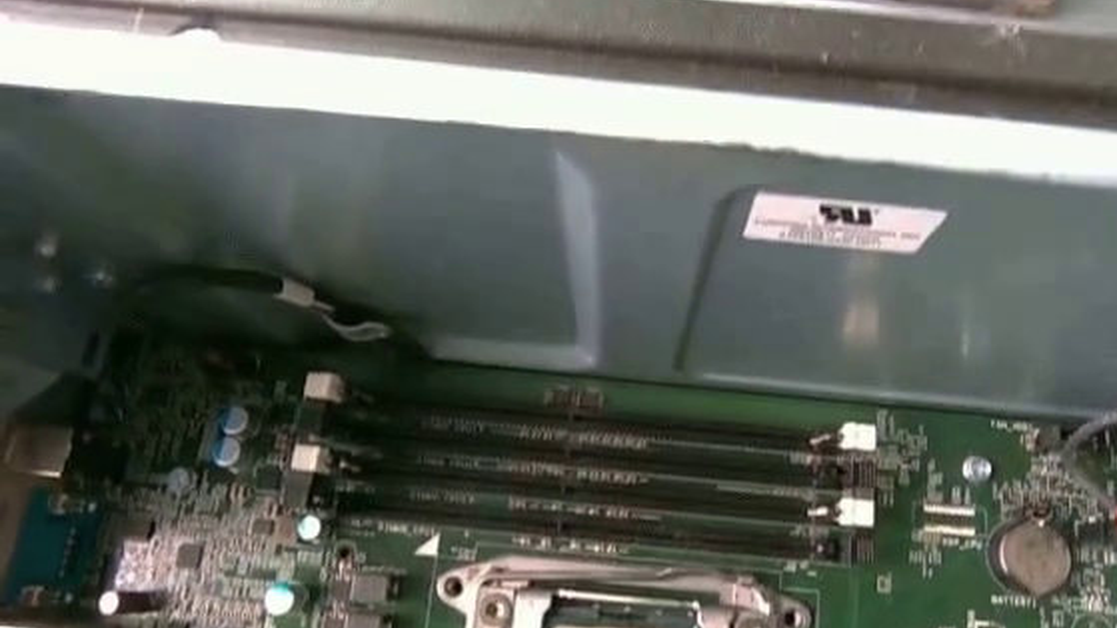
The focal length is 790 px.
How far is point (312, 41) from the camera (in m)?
0.090
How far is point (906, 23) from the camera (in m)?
0.091
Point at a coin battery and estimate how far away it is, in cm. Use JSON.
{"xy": [1032, 555], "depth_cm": 21.8}
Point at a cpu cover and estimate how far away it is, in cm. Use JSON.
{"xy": [490, 607], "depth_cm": 21.3}
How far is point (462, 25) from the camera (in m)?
0.089
